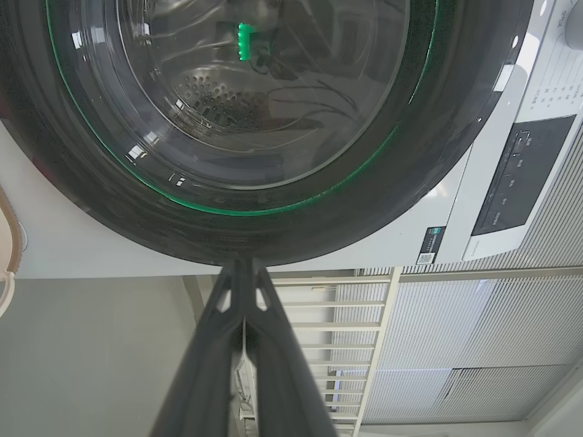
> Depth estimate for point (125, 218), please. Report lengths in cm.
approx. 35.5 cm
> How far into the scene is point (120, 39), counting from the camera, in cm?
approx. 30.9 cm
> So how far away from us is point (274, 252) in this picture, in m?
approx. 0.403 m
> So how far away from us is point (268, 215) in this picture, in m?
approx. 0.400 m
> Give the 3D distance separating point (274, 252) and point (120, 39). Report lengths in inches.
approx. 11.3 in
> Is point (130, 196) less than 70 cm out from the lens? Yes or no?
yes
